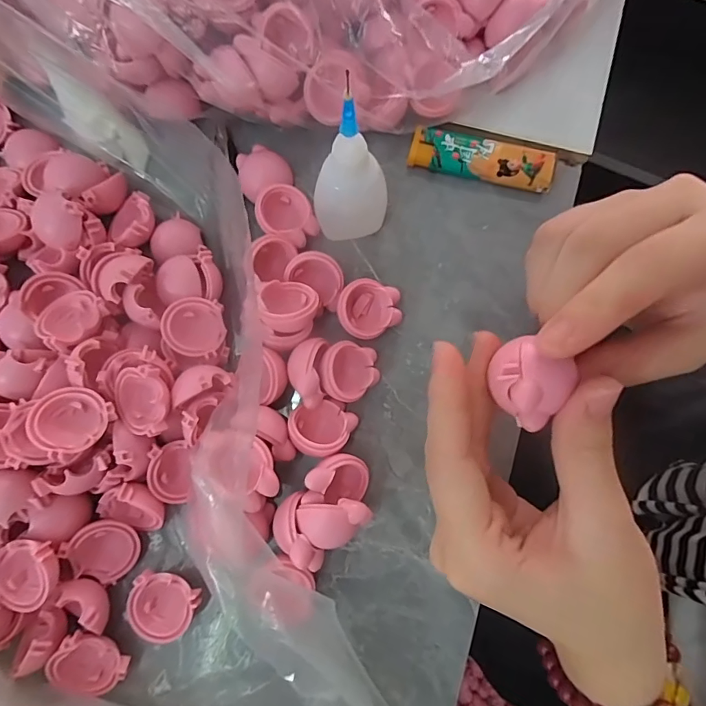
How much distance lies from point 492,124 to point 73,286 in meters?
0.241

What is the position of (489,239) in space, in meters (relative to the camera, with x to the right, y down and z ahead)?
(0.076, -0.062, 0.250)

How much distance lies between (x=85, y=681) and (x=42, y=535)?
0.226ft

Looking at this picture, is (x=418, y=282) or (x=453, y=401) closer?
(x=453, y=401)

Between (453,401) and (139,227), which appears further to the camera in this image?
(139,227)

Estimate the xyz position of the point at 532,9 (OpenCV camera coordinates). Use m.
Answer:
(0.093, -0.177, 0.239)

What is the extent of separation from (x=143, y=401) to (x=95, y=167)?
13.6cm

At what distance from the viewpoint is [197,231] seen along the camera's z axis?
24.5 centimetres

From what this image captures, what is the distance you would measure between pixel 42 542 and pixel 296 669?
0.402 feet

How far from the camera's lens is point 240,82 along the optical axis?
0.220m

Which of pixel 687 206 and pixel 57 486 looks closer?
pixel 687 206

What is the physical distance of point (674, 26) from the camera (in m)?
0.853

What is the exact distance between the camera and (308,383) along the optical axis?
0.205 meters

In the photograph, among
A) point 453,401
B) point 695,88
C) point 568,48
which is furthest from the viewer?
point 695,88

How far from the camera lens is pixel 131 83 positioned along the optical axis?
237 millimetres

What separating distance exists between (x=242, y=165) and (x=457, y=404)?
0.601 feet

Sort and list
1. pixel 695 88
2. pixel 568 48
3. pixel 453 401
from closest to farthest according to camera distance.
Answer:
pixel 453 401
pixel 568 48
pixel 695 88

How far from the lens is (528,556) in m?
0.150

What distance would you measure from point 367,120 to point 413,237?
0.065m

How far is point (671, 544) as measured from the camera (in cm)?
24.9

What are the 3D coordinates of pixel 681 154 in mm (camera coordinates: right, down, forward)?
(759, -457, 1056)

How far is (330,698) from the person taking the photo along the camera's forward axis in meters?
0.179

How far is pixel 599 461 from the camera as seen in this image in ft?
0.498
